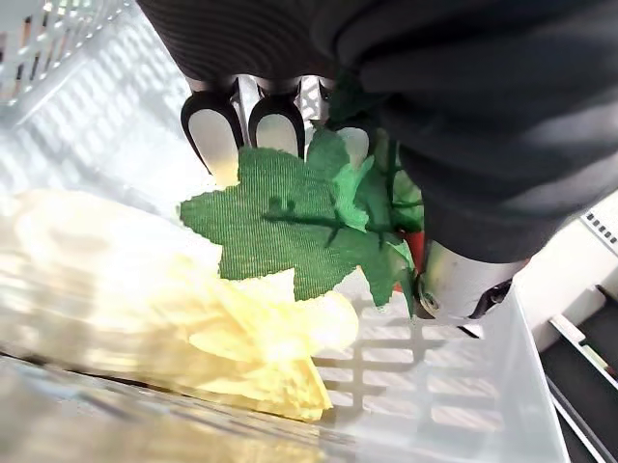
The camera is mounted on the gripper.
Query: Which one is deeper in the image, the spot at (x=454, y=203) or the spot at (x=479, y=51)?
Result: the spot at (x=454, y=203)
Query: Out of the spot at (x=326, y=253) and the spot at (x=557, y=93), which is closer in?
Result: the spot at (x=557, y=93)
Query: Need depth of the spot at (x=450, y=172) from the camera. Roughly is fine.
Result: 62 mm
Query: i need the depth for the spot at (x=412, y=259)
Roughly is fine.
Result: 110 mm
